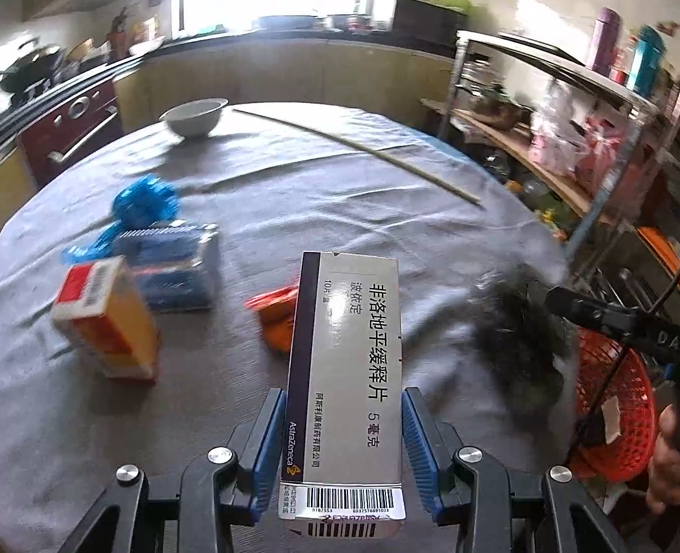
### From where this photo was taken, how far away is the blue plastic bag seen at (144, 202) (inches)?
10.0

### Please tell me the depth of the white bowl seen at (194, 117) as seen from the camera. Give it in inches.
17.1

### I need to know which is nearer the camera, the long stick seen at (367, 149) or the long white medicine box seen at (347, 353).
long white medicine box

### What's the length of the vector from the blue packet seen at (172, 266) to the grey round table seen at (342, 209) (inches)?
7.7

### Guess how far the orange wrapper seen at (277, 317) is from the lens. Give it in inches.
8.4

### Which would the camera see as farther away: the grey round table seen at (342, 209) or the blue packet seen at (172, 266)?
grey round table

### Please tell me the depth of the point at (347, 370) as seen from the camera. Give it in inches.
4.5

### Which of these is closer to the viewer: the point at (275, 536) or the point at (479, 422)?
point at (275, 536)

